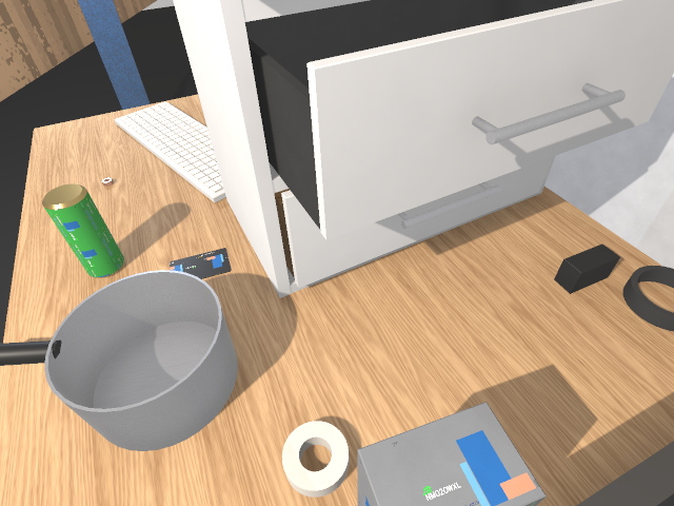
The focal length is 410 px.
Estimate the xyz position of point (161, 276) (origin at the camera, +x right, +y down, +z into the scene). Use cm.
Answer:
(-20.5, 2.8, 48.3)

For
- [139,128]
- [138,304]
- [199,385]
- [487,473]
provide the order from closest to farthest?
[487,473] → [199,385] → [138,304] → [139,128]

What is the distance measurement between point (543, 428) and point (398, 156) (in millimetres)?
320

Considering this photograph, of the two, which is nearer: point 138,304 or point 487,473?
point 487,473

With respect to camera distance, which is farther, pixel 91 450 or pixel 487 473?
pixel 91 450

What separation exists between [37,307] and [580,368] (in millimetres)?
704

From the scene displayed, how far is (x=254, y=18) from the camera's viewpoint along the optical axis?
1.108 feet

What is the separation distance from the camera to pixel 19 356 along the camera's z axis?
1.317 feet

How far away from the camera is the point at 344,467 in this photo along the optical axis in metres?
0.390

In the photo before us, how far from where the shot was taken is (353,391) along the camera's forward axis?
0.465 meters

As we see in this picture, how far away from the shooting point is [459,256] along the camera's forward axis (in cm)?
61.3

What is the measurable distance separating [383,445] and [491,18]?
0.625 metres

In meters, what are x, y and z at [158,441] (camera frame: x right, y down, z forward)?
(-0.179, 0.189, 0.414)

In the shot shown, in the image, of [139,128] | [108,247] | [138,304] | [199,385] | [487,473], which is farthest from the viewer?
[139,128]

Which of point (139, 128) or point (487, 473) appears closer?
point (487, 473)

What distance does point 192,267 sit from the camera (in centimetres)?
61.5

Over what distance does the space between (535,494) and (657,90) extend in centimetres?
47.0

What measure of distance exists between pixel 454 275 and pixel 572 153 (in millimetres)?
538

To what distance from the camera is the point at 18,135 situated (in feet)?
7.444

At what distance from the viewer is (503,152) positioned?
40.9cm

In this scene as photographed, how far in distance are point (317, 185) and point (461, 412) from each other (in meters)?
0.201

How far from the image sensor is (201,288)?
0.474 meters

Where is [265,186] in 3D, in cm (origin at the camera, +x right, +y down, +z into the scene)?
(-7.6, -7.2, 44.3)
